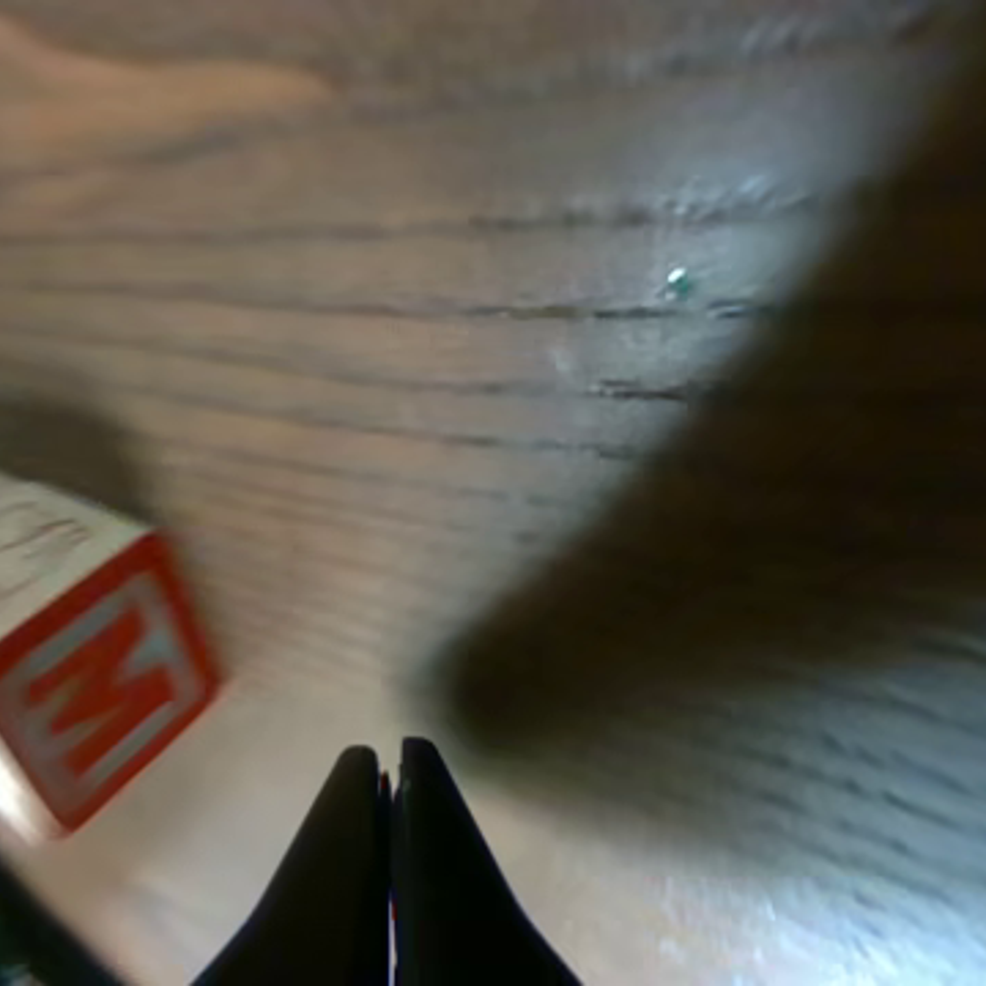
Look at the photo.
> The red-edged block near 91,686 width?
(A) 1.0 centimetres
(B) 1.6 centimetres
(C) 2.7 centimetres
C
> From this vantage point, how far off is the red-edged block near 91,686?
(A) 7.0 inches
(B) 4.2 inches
B
